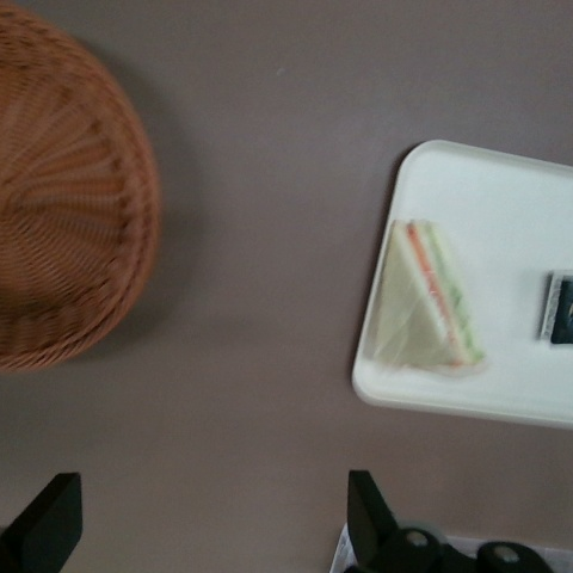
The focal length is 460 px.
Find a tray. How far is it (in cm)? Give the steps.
Pixel: (517, 202)
Edges: (503, 419), (534, 160)
Size in pixels = √((534 − 503)² + (419 − 160)²) = 261 px
Physical size ≈ 27.4 cm
Depth = focal length × physical size / size in pixels = 460 × 27.4 / 261 = 48.3 cm
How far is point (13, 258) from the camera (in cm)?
41.8
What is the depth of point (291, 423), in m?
0.490
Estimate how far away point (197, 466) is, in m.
0.493
